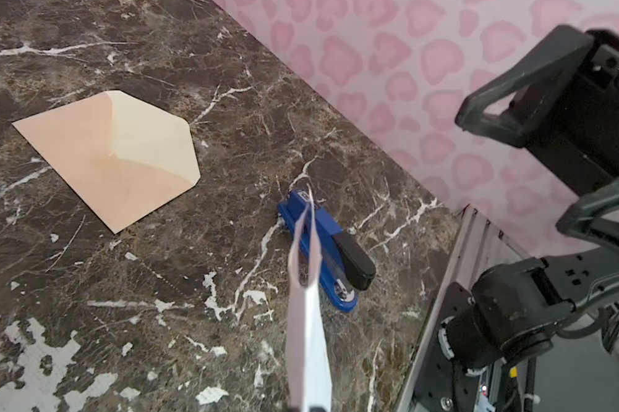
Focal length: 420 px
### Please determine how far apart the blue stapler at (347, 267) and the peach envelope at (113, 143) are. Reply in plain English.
The blue stapler at (347, 267) and the peach envelope at (113, 143) are 298 mm apart.

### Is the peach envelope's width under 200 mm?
Yes.

